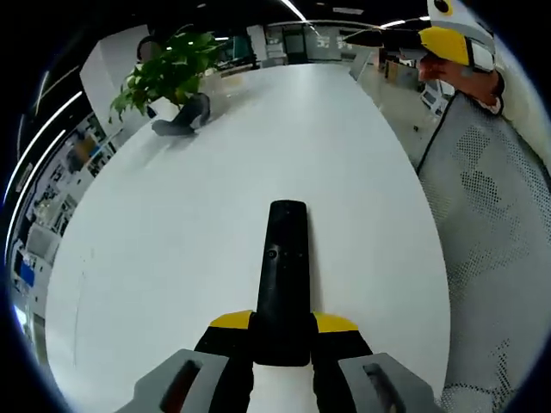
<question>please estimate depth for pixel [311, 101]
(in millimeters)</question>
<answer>I'd say 384 mm.</answer>
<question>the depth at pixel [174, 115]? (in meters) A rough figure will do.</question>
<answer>It's 0.40 m away.</answer>
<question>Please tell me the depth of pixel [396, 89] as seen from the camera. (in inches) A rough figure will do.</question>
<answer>That's 81 in.</answer>
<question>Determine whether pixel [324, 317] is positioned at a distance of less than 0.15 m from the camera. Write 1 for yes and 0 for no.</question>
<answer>1</answer>
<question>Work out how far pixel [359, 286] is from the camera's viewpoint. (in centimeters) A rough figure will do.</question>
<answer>It's roughly 14 cm from the lens.</answer>
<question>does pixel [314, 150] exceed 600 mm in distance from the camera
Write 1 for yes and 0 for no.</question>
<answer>0</answer>
